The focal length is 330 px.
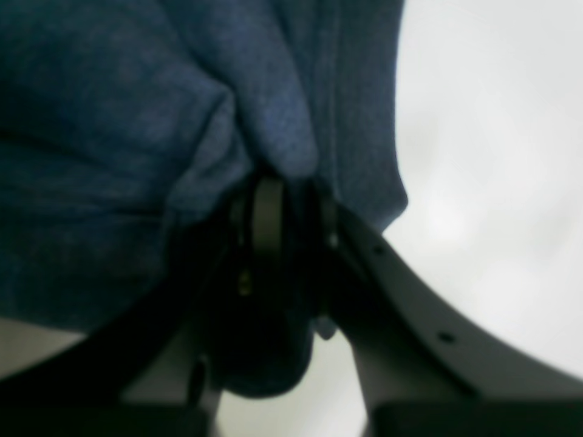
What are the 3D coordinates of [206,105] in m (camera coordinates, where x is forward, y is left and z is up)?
(0.104, 0.026, 0.035)

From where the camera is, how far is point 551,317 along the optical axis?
0.182 metres

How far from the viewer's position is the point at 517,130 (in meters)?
0.160

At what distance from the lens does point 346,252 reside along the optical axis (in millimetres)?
84

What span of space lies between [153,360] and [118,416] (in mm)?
14

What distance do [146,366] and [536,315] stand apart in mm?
206

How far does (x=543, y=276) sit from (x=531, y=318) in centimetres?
2.4

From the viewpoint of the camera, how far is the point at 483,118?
6.22 inches

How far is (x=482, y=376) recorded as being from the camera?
0.156 feet

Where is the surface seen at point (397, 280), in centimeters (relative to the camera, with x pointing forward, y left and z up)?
(7.1, -2.3, -1.3)

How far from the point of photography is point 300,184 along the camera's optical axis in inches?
4.20

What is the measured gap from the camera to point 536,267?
0.176 metres

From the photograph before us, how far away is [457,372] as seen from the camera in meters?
0.048

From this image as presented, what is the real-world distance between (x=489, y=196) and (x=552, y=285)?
65mm

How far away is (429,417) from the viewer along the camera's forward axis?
37 mm

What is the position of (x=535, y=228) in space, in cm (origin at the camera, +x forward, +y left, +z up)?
(17.1, -12.7, -0.5)
